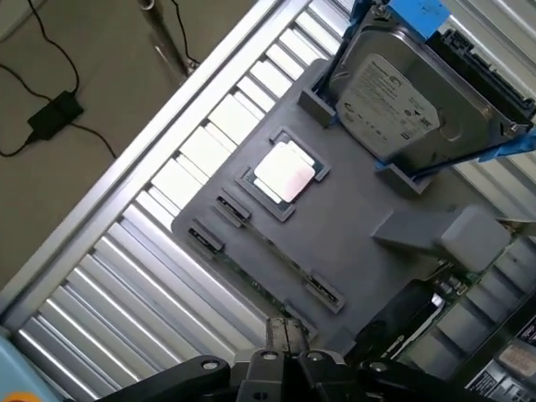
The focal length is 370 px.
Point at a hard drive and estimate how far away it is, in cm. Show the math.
Position in the image: (426, 105)
Opposite edges: (354, 35), (479, 152)
Apparent size = sqrt((479 - 354)^2 + (152 - 35)^2) = 171 px
Real size: about 9.9 cm
Distance from the camera = focal length * real size / apparent size = 370 * 9.9 / 171 = 21.4 cm
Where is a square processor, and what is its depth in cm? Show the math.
Position in the image: (286, 170)
Opposite edges: (269, 189), (303, 151)
Apparent size = sqrt((303 - 269)^2 + (189 - 151)^2) = 51 px
Real size: about 4.5 cm
Distance from the camera = focal length * real size / apparent size = 370 * 4.5 / 51 = 32.6 cm
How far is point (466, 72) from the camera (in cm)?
17.7
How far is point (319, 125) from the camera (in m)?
0.33
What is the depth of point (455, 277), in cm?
26.2
